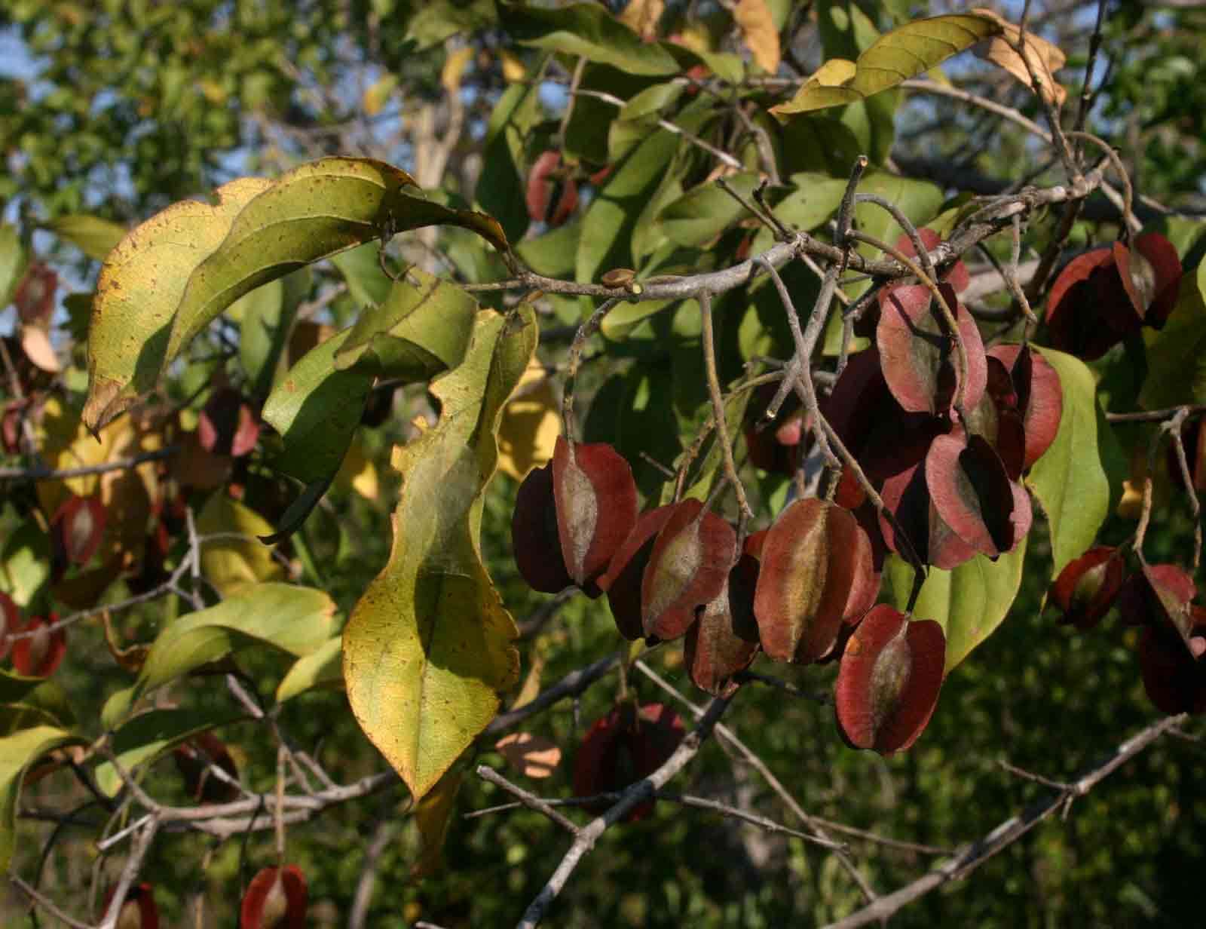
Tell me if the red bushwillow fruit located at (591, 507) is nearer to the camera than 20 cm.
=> No.
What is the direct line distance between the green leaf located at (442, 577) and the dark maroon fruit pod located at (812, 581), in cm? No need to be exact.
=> Close to 8 cm.
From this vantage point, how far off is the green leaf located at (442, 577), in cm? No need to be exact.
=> Somewhere near 40 cm.
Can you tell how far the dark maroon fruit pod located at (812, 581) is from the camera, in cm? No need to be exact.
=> The dark maroon fruit pod located at (812, 581) sits about 39 cm away.
